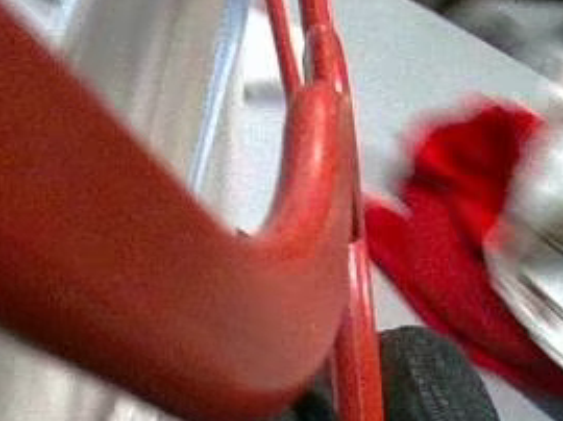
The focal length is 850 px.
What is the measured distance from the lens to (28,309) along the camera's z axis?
6.0 cm

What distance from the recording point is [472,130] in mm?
513

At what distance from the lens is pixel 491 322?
38.3 cm

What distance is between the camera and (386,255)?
42.6 centimetres

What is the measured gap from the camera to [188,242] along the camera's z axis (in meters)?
0.068

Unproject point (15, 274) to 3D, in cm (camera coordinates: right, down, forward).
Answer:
(-1.8, 0.4, 5.8)

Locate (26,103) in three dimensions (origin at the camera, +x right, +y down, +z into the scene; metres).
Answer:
(-0.018, -0.007, 0.061)

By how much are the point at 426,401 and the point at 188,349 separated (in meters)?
0.021

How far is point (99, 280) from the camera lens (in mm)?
60

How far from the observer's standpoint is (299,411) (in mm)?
69

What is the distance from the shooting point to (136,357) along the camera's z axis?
64 mm

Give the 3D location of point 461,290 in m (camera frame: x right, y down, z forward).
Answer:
(0.085, 0.038, 0.395)

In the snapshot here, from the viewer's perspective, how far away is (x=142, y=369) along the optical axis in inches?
2.55
